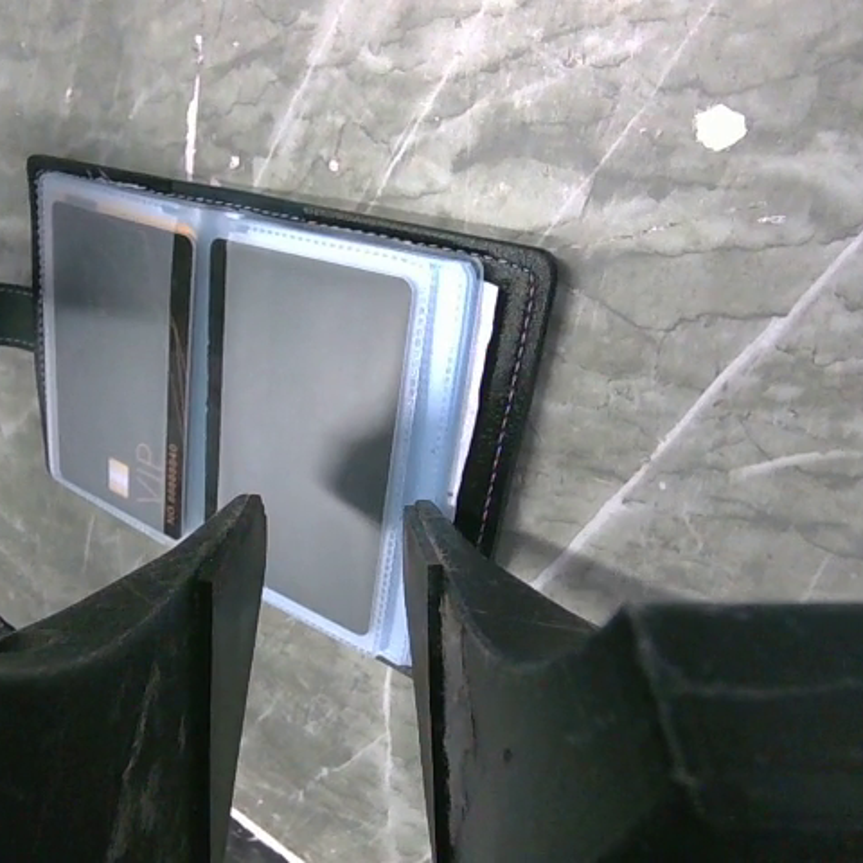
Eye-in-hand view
forward reach from the jaw tips to the dark grey card @ (308, 333) ... 3.3 cm.
sideways offset of the dark grey card @ (308, 333) from fingertips ... Left by 0.9 cm.
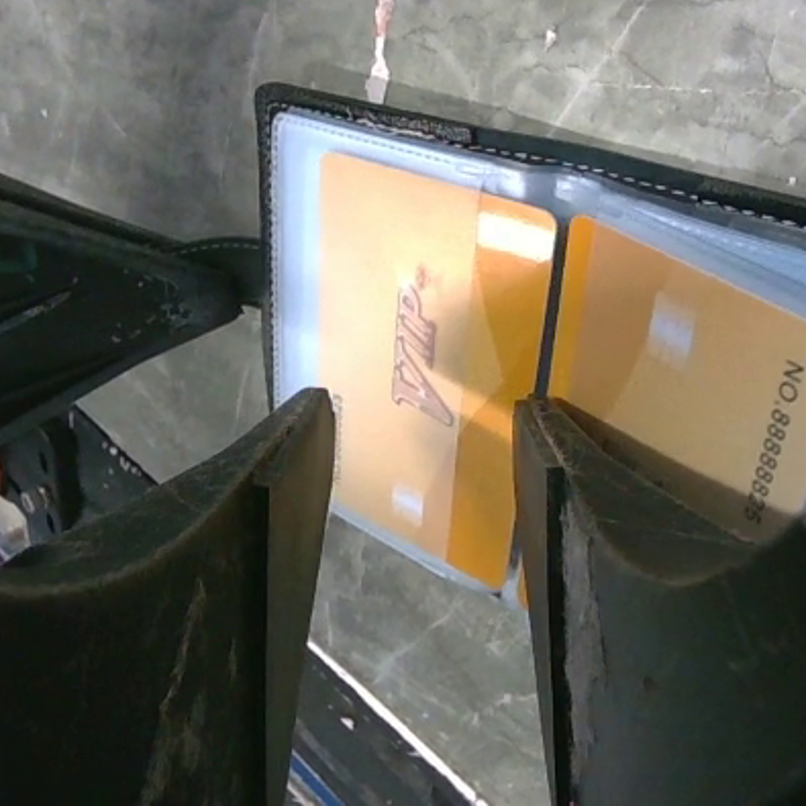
forward reach from the jaw tips to the gold-orange credit card @ (435, 266) ... 2.3 cm.
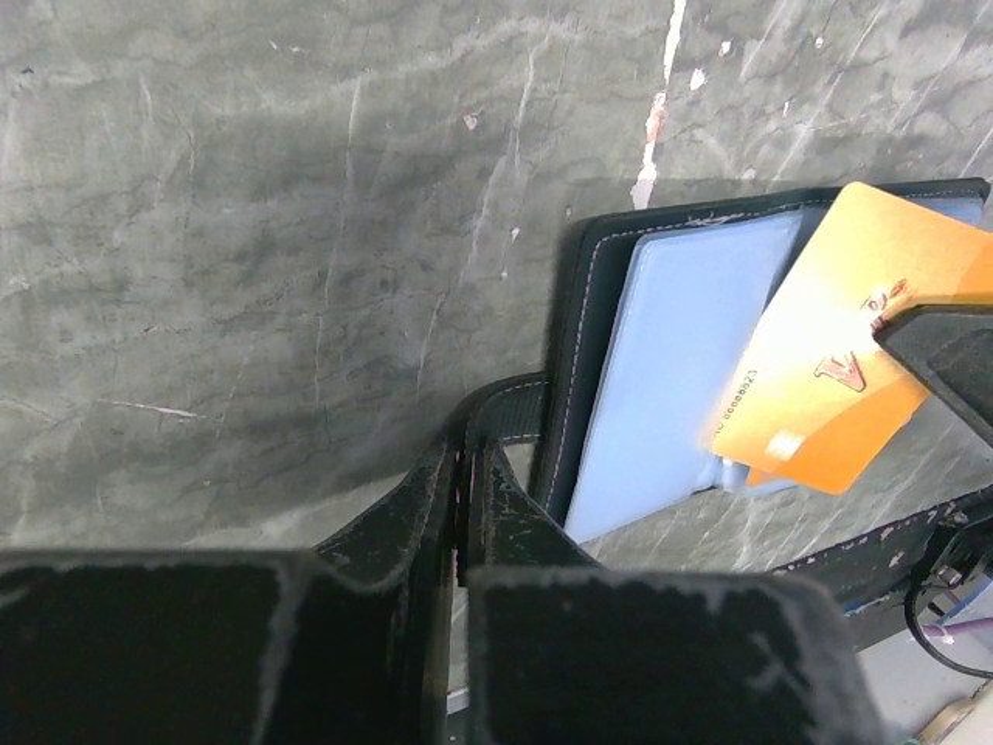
forward reach from the jaw tips to the gold-orange credit card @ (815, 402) ... 2.7 cm.
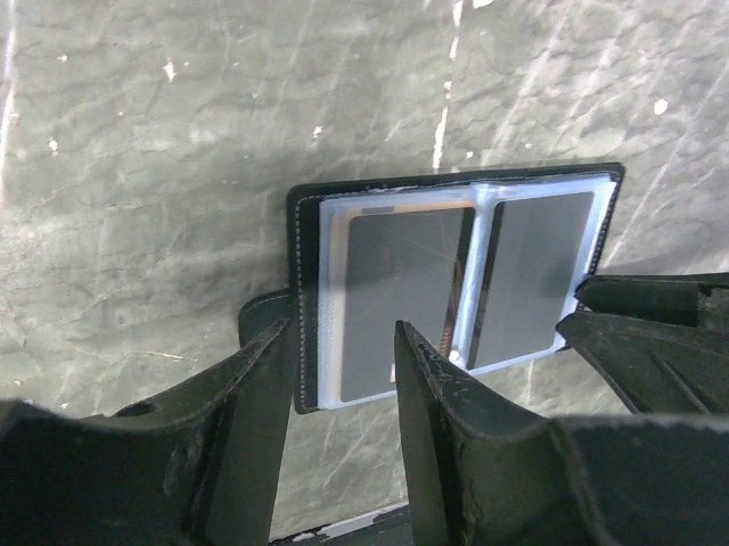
forward reach from the jaw tips to the card holder @ (385, 250) ... 3.5 cm.
